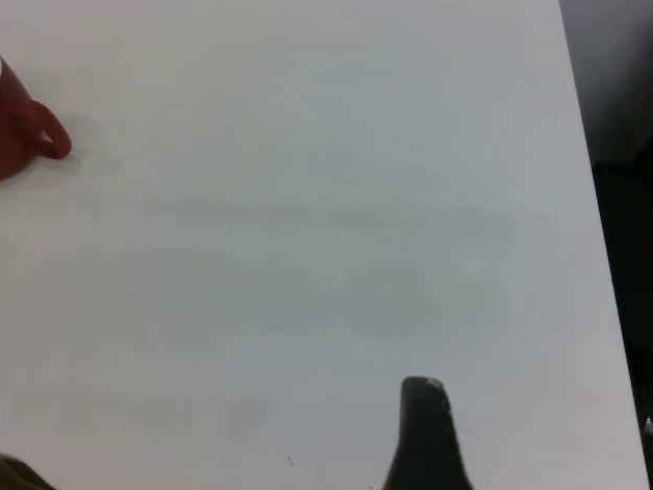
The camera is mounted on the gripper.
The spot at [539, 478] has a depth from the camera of 44.9 cm.
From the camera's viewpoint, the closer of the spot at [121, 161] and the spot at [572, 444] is the spot at [572, 444].
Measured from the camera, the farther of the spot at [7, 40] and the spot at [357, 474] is the spot at [7, 40].
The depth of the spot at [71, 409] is 45.7 cm.
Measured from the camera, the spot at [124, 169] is 56.1 cm away.
